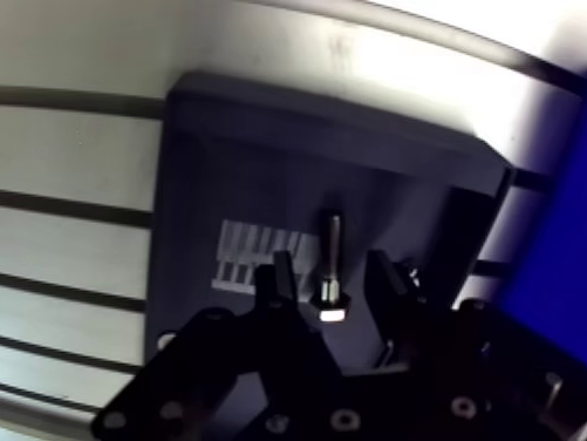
(1) Straight-line distance, point <320, 148> to the dark tray located at <214, 153>?
Solution: 4.5 cm
(2) How far into the scene is point <272, 245>, counting from the camera?
Solution: 18.8 cm
(3) the depth at point <428, 151>?
Solution: 14.7 cm
(4) Tell me how far it is between point <384, 264> and point <267, 260>.
Solution: 5.3 cm
